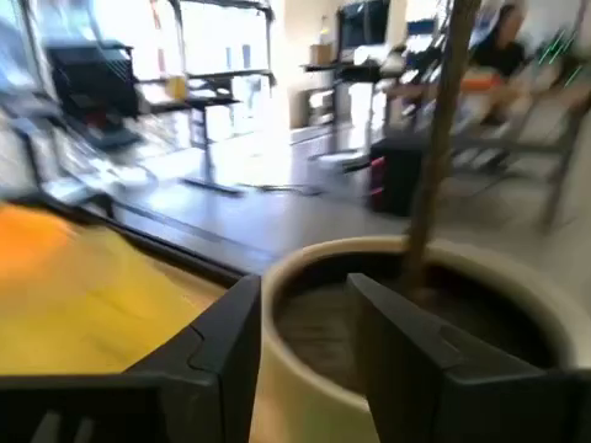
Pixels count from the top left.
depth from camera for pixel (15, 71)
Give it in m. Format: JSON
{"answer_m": 3.24}
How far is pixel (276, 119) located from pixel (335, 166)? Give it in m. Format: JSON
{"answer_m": 1.30}
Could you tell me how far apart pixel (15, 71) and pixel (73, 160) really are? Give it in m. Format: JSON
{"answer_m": 0.85}
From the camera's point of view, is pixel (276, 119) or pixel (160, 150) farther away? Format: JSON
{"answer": "pixel (276, 119)"}
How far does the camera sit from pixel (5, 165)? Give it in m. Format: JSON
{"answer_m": 3.30}
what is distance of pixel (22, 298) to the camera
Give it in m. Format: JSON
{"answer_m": 0.41}
